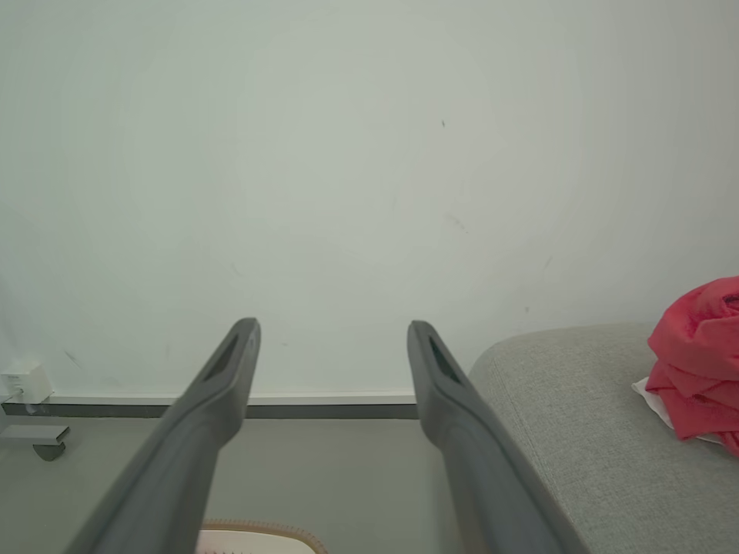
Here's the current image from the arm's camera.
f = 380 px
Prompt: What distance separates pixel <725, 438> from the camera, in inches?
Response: 10 inches

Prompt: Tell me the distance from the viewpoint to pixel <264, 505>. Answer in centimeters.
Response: 63 centimeters

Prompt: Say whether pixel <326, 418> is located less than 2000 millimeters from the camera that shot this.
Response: yes

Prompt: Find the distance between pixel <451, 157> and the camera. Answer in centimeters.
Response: 64 centimeters

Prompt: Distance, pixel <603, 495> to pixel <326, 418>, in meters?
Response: 0.65 meters

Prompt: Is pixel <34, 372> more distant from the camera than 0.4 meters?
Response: yes

